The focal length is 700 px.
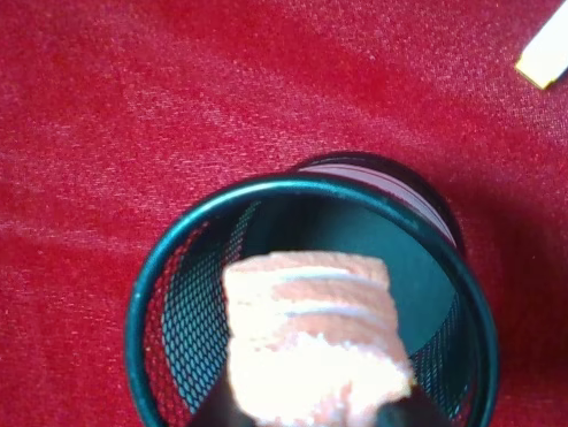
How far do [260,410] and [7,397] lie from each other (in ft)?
0.809

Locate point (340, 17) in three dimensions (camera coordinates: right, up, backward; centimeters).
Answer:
(2.0, 6.8, -24.4)

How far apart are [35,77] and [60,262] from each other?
2.87 inches

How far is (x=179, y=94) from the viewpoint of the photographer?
0.853 feet

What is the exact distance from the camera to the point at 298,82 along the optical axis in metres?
0.250

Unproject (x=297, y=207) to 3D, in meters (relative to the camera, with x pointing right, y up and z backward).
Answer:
(0.005, 0.002, -0.246)

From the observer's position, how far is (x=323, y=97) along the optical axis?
0.818ft

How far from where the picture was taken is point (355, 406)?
0.288ft

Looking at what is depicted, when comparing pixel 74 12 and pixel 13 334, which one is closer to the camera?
pixel 74 12

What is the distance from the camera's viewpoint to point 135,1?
25.8 centimetres

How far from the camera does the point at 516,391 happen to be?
0.828 feet

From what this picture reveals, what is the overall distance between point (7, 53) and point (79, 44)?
0.030 metres

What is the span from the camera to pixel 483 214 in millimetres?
244

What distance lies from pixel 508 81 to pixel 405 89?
3.4 centimetres

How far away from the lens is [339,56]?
246 mm

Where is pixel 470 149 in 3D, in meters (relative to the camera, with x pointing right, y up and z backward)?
(0.065, 0.022, -0.242)

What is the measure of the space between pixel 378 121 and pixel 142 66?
90mm

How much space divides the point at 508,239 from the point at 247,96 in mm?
106

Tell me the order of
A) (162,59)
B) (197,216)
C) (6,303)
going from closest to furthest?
(197,216) < (162,59) < (6,303)

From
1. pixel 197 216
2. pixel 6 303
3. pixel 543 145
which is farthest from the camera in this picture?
pixel 6 303

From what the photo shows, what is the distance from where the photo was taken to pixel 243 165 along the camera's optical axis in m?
0.260

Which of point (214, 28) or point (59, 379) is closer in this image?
point (214, 28)

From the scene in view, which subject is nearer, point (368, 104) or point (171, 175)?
point (368, 104)
